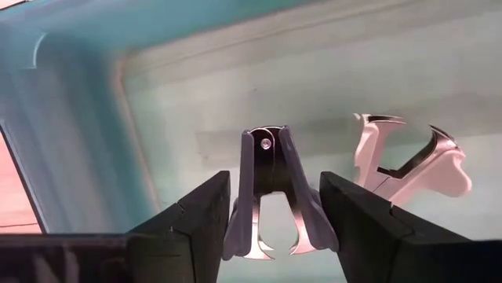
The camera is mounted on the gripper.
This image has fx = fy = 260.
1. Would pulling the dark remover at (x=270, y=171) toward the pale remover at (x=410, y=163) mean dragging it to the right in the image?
yes
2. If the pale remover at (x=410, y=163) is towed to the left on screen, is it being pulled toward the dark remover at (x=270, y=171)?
yes
